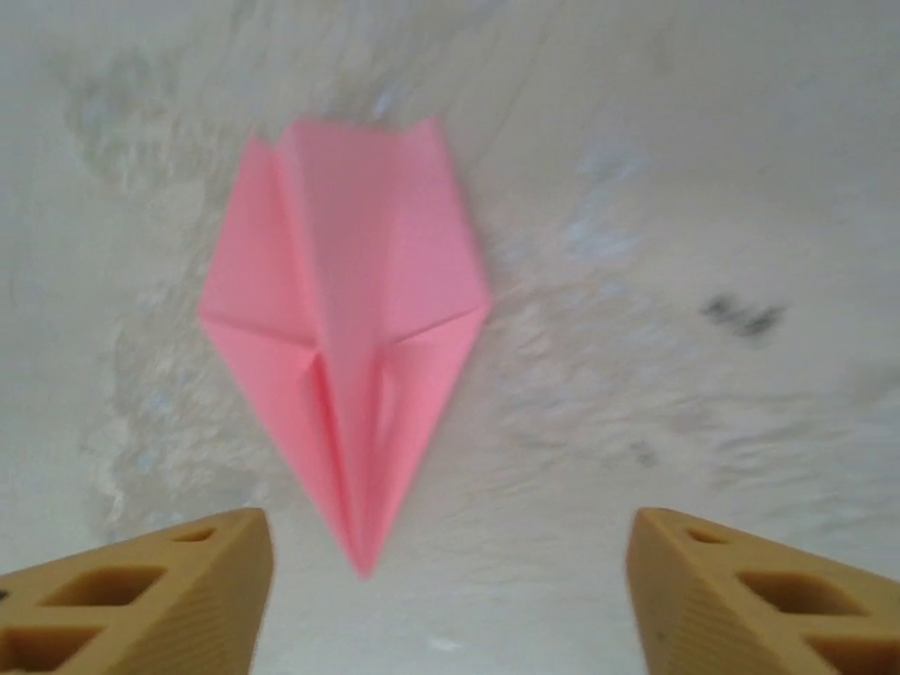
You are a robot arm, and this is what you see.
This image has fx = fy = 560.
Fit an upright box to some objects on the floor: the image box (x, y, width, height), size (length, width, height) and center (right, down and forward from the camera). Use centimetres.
1. pink paper airplane: [198, 120, 291, 457], [20.6, 12.5, 2.1], [-4.5, -0.5, 25.4] cm

